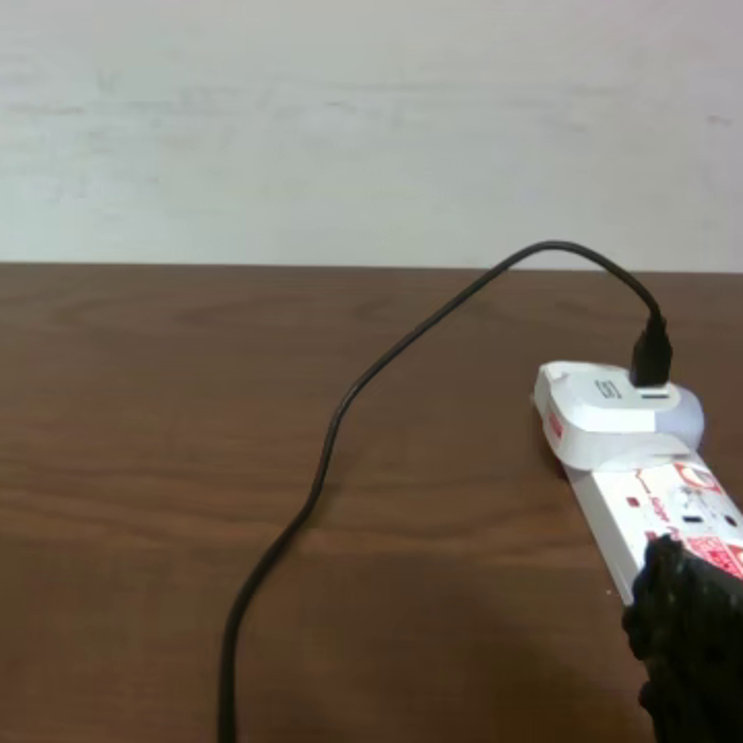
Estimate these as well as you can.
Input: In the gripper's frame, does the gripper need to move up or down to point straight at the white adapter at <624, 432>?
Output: down
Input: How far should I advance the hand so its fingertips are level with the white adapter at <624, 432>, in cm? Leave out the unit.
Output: 20.7
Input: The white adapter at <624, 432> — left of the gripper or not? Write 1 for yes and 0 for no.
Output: 0
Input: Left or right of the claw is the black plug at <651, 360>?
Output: right
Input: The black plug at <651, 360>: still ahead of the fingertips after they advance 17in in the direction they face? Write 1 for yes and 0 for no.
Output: 0
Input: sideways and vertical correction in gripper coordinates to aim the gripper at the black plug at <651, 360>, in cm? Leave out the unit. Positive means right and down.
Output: (17.8, 6.1)
